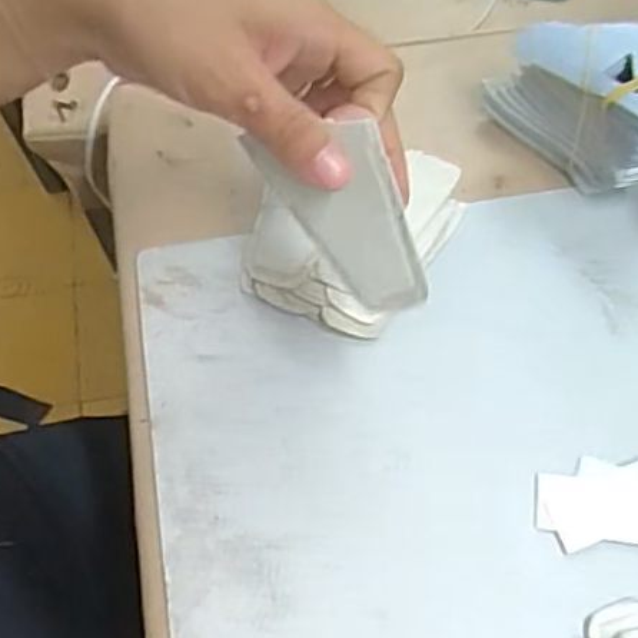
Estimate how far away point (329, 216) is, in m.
0.32
